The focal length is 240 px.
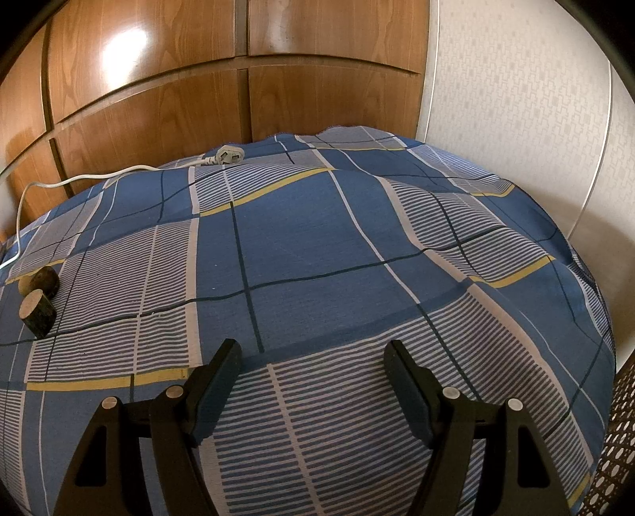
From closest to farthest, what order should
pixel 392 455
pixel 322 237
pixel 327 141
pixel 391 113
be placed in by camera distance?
pixel 392 455 < pixel 322 237 < pixel 327 141 < pixel 391 113

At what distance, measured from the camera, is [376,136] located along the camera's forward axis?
39.7 centimetres

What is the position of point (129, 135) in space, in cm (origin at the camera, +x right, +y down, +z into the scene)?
(-31.8, -24.7, 28.2)

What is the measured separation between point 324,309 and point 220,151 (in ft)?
0.860

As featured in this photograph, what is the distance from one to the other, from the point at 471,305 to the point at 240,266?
156 mm

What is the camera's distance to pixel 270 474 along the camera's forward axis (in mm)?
75

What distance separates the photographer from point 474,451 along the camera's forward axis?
7.4 centimetres

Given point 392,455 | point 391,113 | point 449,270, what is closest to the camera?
point 392,455

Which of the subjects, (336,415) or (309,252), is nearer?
(336,415)

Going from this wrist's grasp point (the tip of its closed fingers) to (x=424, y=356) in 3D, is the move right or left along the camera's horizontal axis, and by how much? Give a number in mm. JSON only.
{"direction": "right", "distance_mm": 60}

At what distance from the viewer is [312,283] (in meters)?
0.154

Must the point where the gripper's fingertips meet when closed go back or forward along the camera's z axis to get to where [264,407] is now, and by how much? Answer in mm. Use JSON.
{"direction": "back", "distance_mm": 31}

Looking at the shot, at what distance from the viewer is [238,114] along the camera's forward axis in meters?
0.344

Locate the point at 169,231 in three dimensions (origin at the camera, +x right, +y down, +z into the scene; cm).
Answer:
(-13.0, -4.2, 19.3)

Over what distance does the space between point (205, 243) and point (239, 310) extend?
0.076 m

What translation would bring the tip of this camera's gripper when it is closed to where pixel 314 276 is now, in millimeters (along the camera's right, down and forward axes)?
(1, -37, 29)

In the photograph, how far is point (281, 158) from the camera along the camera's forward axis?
1.026 feet

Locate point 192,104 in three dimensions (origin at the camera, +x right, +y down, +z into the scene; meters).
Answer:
(-0.202, -0.292, 0.298)

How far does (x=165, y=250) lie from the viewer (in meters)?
0.175

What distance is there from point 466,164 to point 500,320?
0.355 metres

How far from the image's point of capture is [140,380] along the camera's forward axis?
100 mm

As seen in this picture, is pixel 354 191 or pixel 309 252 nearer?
pixel 309 252

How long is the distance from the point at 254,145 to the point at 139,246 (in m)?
0.277

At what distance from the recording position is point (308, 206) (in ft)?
0.672

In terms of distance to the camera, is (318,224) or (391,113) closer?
(318,224)

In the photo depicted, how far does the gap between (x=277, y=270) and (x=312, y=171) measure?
109mm

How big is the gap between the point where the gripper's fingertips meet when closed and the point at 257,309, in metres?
0.038
